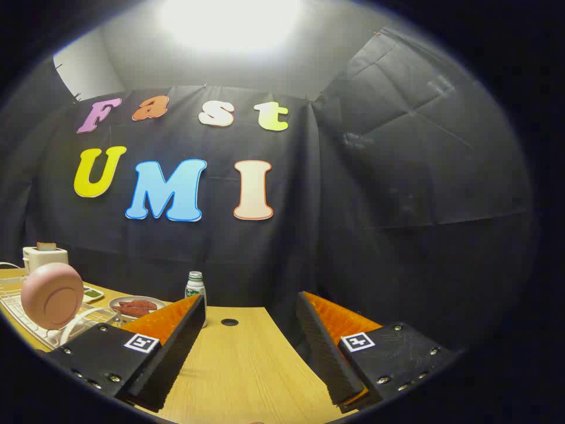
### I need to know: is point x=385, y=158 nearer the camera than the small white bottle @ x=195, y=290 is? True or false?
false

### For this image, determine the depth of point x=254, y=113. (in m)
The depth is 0.980 m.

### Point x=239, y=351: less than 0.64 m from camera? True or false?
true

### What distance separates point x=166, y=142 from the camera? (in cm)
Depth: 75.1 cm.

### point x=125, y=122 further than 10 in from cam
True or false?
true

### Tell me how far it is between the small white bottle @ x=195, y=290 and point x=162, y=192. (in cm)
That's roughly 50.7 cm.

